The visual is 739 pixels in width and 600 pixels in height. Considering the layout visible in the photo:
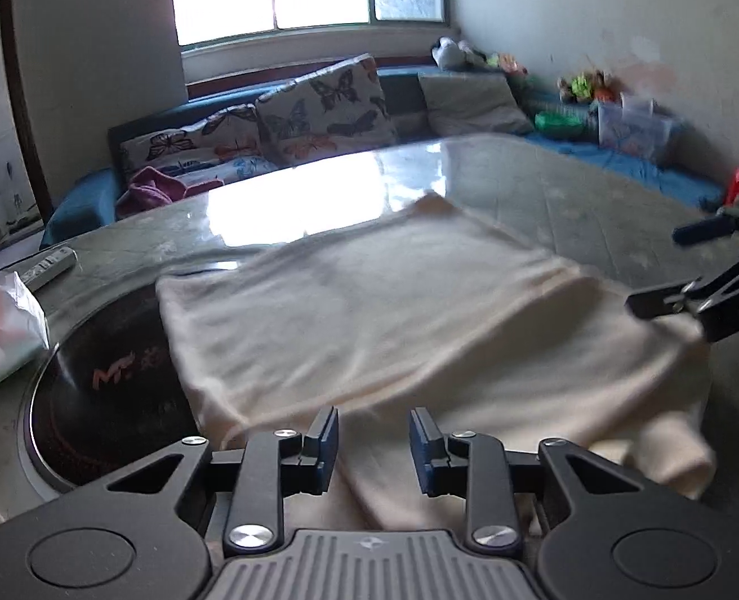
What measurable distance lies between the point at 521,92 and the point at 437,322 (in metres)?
2.598

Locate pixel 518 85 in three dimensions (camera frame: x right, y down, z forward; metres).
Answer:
(0.936, -1.369, 2.275)

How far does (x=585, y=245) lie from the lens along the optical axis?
0.342 meters

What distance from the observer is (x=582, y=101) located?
6.504ft

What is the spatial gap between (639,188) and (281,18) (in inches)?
106.38

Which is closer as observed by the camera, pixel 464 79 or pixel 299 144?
pixel 299 144

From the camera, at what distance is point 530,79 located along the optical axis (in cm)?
232.7

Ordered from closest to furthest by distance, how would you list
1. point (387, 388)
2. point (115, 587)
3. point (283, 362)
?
point (115, 587), point (387, 388), point (283, 362)

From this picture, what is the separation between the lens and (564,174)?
51.6 cm

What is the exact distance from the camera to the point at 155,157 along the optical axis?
4.955 feet

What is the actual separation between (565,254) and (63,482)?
1.319ft

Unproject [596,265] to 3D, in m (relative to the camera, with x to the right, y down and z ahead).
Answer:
(0.191, -0.031, 0.314)

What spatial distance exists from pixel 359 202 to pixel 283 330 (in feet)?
0.734

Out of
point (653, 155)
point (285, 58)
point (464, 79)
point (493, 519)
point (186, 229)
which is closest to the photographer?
point (493, 519)

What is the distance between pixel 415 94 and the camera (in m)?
2.062

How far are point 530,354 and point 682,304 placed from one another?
9.8 centimetres

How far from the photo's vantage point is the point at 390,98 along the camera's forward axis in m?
2.011

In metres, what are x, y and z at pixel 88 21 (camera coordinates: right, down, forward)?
(-1.263, -1.270, 1.234)

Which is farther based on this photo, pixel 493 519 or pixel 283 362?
pixel 283 362

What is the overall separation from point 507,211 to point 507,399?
10.48 inches

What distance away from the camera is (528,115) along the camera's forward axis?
2.284 meters

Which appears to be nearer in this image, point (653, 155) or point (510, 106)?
point (653, 155)

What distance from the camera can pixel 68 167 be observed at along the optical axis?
1.500 m
